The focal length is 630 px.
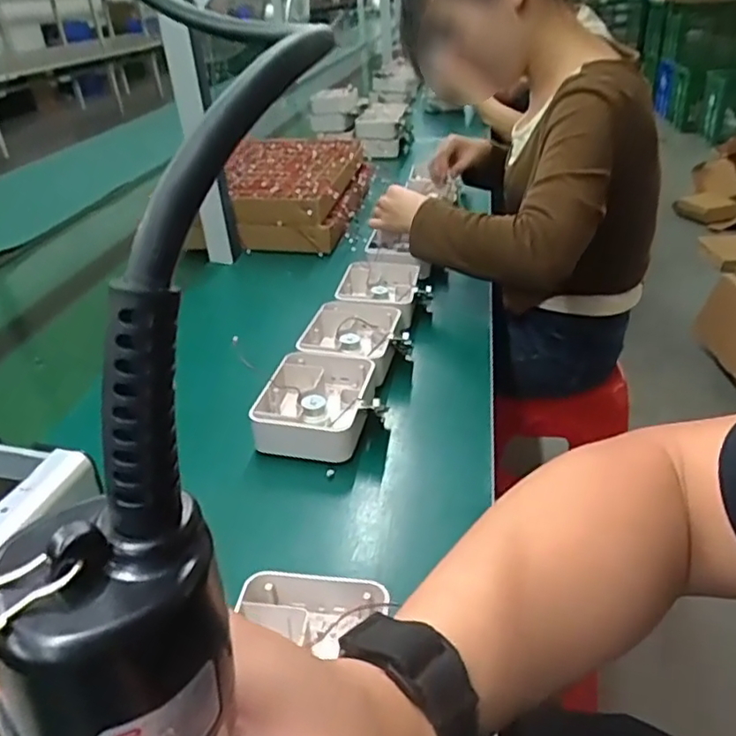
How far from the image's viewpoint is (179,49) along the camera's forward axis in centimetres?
83.1

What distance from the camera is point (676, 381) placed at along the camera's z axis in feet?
5.99

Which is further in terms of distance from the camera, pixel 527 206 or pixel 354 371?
pixel 527 206

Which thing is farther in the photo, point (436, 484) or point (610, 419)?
point (610, 419)

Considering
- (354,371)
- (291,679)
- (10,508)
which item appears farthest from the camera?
(354,371)

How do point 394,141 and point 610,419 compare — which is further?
point 394,141

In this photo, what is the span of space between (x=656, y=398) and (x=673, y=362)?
12.8 centimetres

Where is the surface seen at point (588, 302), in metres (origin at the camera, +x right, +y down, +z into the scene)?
(0.341, -0.102, 0.973)

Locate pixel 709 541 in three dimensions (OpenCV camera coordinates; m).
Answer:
(0.161, 0.082, 0.295)

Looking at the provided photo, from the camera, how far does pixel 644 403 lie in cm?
181.6

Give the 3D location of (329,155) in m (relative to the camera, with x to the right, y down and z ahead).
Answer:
(-0.073, -0.406, 1.201)

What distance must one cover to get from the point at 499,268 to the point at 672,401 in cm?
127.9

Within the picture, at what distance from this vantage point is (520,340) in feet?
3.65

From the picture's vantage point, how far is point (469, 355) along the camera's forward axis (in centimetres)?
77.0

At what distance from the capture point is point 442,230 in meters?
0.78

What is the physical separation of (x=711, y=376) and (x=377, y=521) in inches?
63.58

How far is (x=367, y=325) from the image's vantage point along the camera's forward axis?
75.3cm

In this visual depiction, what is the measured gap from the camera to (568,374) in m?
1.10

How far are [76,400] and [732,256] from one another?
2358 millimetres

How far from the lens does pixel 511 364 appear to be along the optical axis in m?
1.08

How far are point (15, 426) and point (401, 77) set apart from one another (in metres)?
1.61

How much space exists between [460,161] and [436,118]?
3.224 feet

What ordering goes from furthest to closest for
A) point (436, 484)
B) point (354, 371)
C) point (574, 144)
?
point (574, 144) > point (354, 371) > point (436, 484)
